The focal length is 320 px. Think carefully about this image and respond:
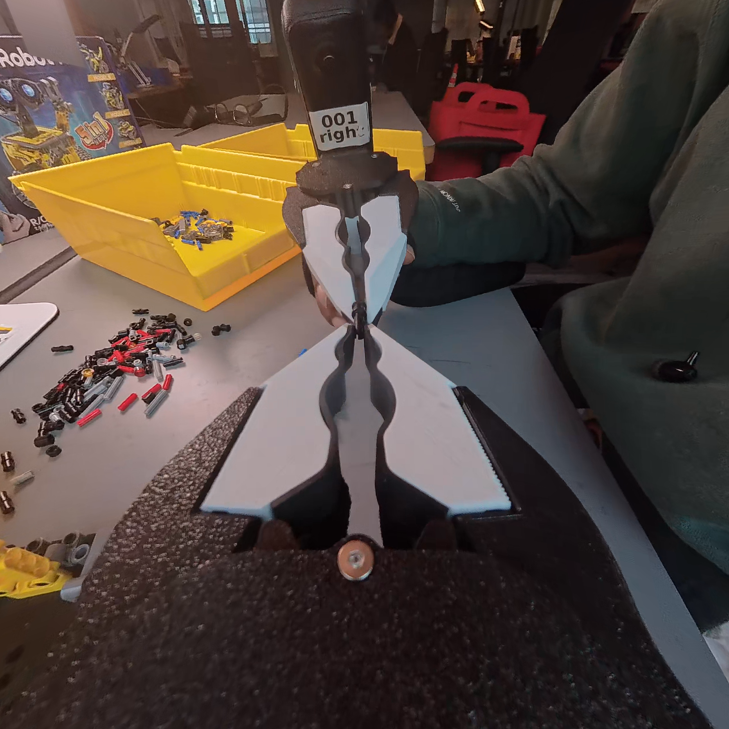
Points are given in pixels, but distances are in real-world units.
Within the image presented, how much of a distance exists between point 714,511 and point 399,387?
0.518ft

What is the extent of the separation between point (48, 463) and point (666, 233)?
1.432 ft

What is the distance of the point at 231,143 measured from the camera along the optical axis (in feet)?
1.67

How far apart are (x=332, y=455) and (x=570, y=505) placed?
0.05 m

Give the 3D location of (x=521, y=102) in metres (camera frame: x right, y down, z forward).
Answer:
(0.441, -0.737, 0.876)

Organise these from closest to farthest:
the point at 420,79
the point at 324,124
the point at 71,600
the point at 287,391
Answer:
the point at 287,391
the point at 71,600
the point at 324,124
the point at 420,79

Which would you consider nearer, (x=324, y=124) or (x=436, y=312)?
(x=324, y=124)

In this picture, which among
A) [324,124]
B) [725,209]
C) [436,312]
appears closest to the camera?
[725,209]

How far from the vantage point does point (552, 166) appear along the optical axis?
324mm

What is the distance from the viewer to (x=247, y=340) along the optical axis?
1.013ft

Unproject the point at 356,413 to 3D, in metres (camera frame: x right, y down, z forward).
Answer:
(-0.006, 0.038, 0.244)

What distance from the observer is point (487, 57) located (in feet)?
12.54

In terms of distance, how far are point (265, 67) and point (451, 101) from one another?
4228mm

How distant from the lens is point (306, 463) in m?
0.07

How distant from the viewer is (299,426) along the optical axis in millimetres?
83

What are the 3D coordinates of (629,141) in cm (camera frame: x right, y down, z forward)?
(21.9, -18.5, 25.8)

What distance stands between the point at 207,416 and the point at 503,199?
13.76 inches

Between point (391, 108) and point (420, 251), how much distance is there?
3.367ft

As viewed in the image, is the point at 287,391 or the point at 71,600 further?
the point at 71,600

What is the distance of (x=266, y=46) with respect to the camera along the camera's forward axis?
13.013ft

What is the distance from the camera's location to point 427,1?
13.539 feet

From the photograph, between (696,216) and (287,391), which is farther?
(696,216)

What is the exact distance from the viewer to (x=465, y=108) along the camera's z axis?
2.936 ft
